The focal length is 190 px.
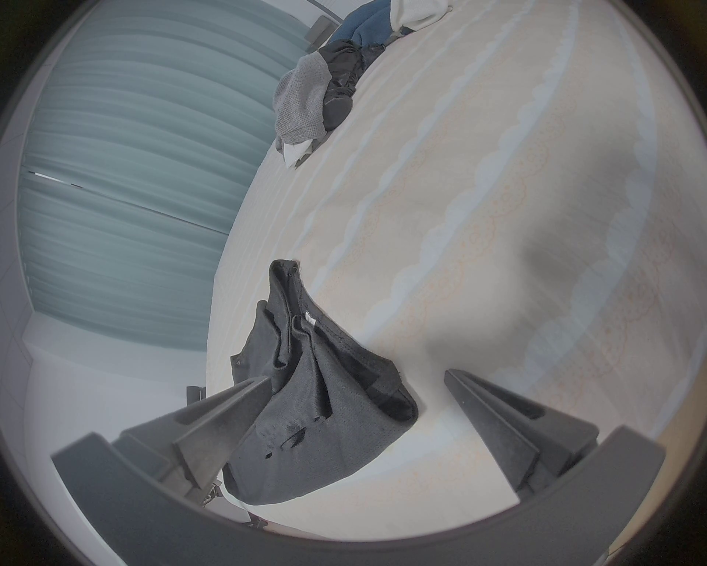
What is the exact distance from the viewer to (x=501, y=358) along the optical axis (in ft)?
0.222

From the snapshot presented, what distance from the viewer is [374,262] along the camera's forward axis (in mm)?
136

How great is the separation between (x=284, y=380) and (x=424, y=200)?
0.193 m

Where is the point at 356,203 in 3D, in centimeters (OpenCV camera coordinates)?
(0.3, -7.3, 16.6)

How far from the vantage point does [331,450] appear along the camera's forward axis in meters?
0.110

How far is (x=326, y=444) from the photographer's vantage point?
0.380ft

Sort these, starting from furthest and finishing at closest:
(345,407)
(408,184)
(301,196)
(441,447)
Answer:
(301,196), (408,184), (345,407), (441,447)

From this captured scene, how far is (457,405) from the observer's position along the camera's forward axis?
0.076m

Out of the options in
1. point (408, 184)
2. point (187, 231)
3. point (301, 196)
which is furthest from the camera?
point (187, 231)

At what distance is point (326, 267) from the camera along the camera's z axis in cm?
17.9

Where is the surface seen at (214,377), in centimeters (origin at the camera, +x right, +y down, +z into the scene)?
(-51.6, 34.7, 56.7)

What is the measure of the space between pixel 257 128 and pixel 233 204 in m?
0.587

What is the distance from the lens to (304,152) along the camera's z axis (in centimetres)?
28.5

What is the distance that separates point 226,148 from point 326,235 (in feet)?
4.784

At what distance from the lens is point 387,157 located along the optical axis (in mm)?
150

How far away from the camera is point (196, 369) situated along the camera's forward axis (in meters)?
1.743

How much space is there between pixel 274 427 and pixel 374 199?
0.243m

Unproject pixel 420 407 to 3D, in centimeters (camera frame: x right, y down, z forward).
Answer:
(3.6, 6.6, 8.8)

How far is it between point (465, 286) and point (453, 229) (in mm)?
33

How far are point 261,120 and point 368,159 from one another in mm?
1434

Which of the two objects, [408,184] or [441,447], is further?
[408,184]

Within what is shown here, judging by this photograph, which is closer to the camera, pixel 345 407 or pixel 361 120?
pixel 345 407

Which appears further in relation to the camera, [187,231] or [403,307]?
[187,231]
